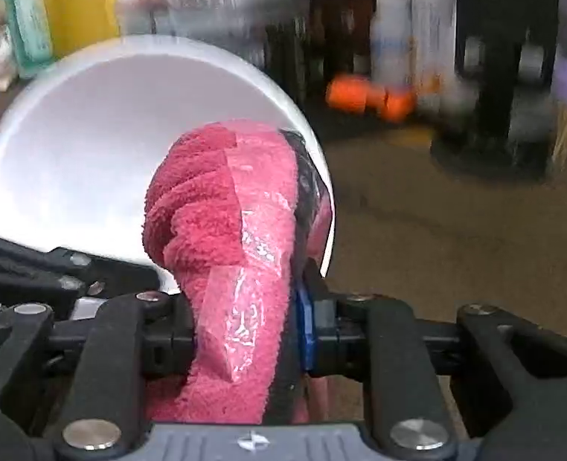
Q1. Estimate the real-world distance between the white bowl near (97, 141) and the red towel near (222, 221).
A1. About 12.9 cm

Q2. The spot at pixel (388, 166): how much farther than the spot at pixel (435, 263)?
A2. About 9.4 cm

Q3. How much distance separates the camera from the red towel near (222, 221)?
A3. About 11.2 cm

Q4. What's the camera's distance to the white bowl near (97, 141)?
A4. About 21.8 cm

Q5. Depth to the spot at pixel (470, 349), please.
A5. About 8.6 cm

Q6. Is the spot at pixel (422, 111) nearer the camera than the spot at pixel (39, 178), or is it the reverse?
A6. The spot at pixel (39, 178)

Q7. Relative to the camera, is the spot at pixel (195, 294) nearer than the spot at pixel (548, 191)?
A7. Yes

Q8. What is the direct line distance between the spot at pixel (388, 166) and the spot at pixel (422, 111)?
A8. About 8.1 cm

